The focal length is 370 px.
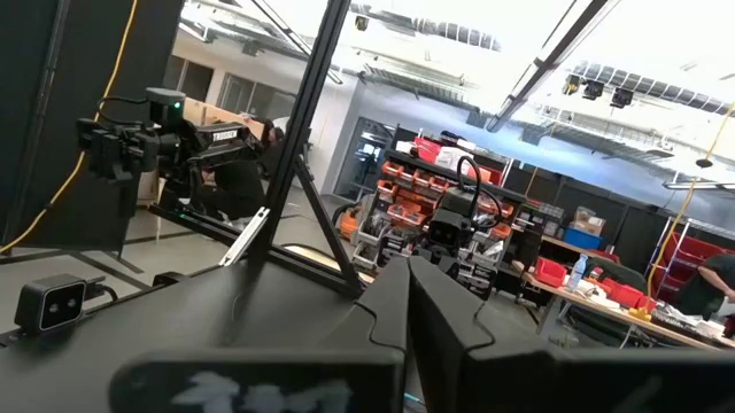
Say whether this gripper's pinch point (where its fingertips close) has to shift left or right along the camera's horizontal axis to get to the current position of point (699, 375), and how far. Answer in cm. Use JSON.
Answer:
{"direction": "right", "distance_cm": 2.1}

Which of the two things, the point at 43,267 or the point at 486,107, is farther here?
the point at 486,107

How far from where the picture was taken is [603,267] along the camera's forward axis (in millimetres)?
2454

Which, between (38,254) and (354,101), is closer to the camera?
(38,254)

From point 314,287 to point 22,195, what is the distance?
2.009 meters

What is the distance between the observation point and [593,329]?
2.714m

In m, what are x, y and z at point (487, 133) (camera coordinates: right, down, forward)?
(1.446, -0.914, 4.526)

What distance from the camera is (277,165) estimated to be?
30.66 inches

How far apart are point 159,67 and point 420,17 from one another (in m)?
2.410

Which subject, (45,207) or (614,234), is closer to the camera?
(45,207)

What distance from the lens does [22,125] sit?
5.712 feet

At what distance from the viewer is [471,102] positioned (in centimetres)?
454.2

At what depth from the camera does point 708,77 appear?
2.923 m

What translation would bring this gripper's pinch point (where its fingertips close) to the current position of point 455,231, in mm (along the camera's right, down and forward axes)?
(123, 17, 466)

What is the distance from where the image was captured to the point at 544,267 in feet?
7.392

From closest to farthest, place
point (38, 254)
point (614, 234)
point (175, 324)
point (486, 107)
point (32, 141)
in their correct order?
point (175, 324) → point (32, 141) → point (38, 254) → point (614, 234) → point (486, 107)

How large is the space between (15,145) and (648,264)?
4847mm

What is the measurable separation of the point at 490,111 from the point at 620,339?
2835 millimetres

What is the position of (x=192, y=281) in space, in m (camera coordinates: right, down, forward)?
(-0.276, 0.114, 0.576)

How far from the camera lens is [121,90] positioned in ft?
6.711

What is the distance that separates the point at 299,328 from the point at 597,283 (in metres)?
2.366

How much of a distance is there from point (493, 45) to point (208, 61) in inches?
137.27

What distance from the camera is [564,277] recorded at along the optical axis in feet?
7.297

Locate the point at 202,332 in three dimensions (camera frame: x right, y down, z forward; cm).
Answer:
(-20.7, 15.4, 46.0)

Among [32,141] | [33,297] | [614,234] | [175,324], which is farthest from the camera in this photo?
[614,234]

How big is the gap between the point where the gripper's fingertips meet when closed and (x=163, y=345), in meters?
0.407

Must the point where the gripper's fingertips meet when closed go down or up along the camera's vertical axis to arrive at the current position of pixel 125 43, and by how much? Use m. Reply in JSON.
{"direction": "up", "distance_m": 0.904}
